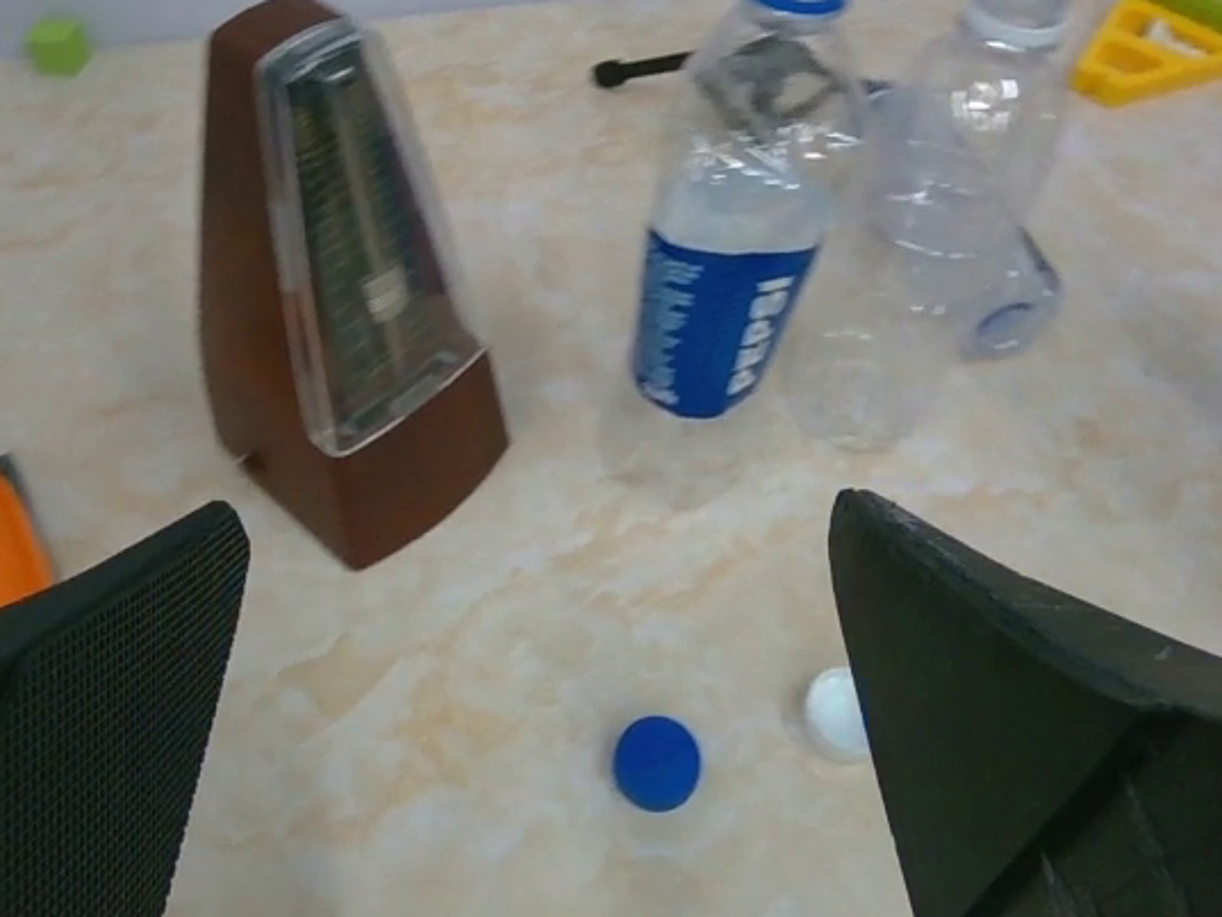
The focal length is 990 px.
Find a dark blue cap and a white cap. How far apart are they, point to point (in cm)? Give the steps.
Dark blue cap: pixel (654, 763), depth: about 33.6 cm
White cap: pixel (834, 722), depth: about 34.4 cm
Gap across the image: about 6.5 cm
Depth gap = 34.4 - 33.6 = 0.8 cm
Total distance = sqrt(gap across the image^2 + depth gap^2) = sqrt(6.5^2 + 0.8^2) = 6.5 cm
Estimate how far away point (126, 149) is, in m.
0.562
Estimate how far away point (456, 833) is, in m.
0.329
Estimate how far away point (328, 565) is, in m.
0.393
